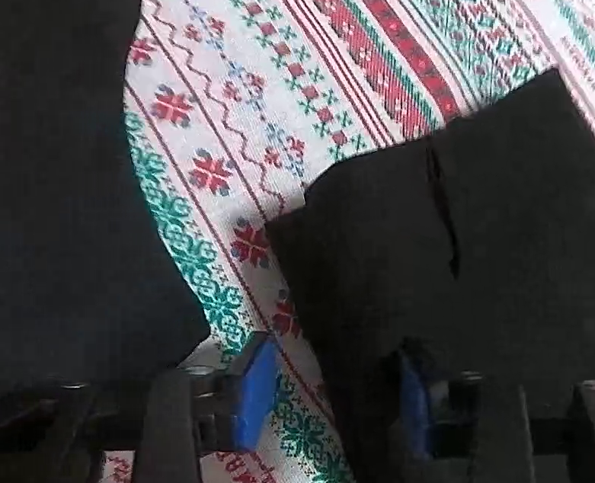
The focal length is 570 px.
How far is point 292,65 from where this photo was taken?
0.746 feet

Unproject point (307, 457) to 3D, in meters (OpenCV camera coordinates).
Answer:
(0.002, 0.072, 0.179)

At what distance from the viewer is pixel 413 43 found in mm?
261

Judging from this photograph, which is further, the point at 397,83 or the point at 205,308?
the point at 397,83

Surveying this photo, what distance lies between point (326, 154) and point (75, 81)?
0.099 metres

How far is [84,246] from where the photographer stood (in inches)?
6.28

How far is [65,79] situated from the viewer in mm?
169

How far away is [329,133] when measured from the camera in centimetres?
22.4

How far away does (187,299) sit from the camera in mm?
172

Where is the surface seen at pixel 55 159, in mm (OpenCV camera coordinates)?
(-74, -24, 162)

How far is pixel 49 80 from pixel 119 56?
2.7 centimetres

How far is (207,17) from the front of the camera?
220mm

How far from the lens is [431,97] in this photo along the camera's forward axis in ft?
0.835

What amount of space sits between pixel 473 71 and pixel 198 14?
0.141 m

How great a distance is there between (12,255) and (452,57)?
0.725ft

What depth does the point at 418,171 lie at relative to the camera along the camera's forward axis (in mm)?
186

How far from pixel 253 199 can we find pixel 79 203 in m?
0.065

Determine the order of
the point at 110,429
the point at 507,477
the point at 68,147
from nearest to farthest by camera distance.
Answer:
the point at 507,477 → the point at 110,429 → the point at 68,147

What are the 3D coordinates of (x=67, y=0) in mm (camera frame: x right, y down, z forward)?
(-82, -83, 175)

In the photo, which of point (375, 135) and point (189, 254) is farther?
point (375, 135)

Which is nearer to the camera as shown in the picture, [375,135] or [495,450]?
[495,450]

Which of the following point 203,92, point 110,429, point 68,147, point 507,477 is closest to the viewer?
point 507,477

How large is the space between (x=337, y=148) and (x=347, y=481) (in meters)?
0.126
